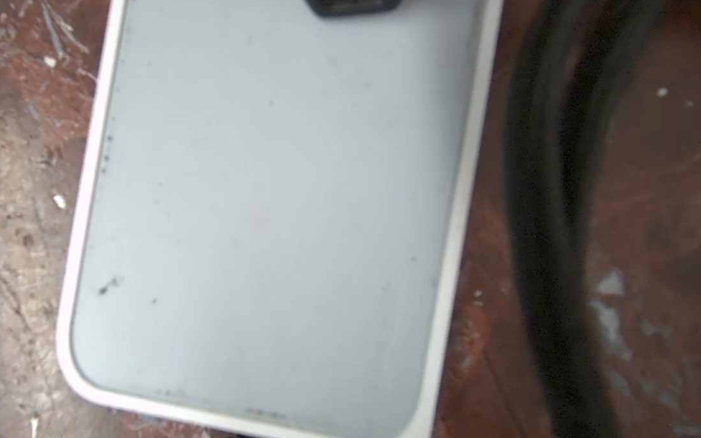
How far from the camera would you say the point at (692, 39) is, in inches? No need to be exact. Approx. 5 in.
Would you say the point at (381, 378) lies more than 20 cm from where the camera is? No.
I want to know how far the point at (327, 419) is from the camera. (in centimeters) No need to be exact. Approx. 8 cm.
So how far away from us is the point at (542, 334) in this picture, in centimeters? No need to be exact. Approx. 6 cm.
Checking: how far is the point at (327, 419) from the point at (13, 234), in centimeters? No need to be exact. Approx. 8 cm.
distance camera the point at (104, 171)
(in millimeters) Approx. 76 mm.
